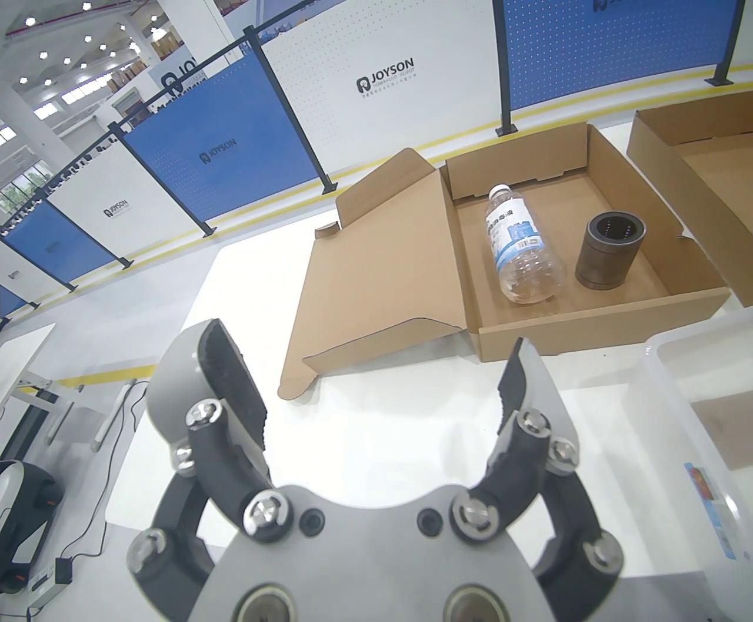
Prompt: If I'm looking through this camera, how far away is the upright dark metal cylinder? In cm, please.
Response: 26.6

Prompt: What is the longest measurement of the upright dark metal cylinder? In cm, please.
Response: 8.3

